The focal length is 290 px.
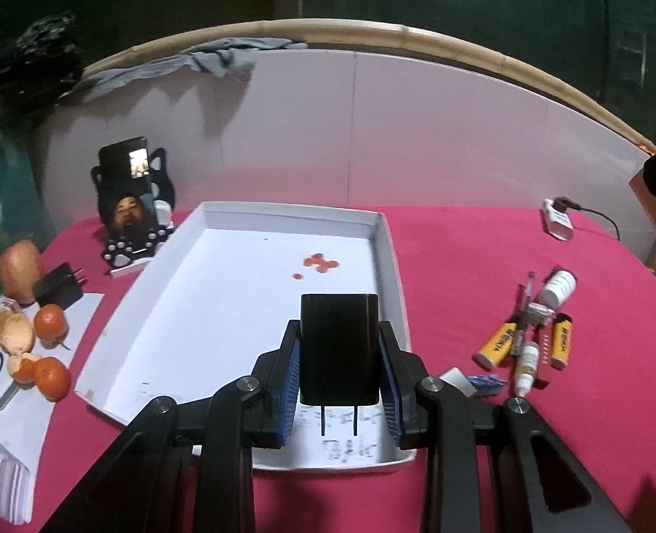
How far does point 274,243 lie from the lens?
1.232ft

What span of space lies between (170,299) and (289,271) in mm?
140

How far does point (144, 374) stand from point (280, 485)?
150 millimetres

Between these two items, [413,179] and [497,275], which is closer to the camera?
[497,275]

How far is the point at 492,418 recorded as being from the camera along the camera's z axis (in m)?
0.064

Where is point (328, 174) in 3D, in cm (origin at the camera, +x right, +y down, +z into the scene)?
(0.0, -14.3, 43.8)

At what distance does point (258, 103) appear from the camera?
14.04 inches

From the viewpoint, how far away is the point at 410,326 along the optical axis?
0.275 metres

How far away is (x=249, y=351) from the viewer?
24.2 centimetres

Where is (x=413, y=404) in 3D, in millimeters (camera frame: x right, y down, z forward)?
(23, 38, 71)

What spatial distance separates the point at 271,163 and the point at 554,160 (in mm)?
573

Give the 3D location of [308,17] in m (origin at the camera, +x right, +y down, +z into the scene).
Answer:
(-0.038, -0.433, 0.368)

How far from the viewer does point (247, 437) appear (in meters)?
0.063

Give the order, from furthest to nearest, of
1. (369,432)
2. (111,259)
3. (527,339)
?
1. (111,259)
2. (527,339)
3. (369,432)

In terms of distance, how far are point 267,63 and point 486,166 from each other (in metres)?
0.408

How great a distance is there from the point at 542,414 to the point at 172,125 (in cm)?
56.9

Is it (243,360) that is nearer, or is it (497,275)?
(243,360)

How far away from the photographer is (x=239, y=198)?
1.447 feet

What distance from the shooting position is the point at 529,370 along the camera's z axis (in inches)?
8.06

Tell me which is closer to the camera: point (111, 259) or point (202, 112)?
point (111, 259)

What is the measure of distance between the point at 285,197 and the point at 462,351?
341 mm

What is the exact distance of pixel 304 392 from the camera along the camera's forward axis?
10.2cm

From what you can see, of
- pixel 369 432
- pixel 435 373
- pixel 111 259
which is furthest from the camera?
pixel 111 259
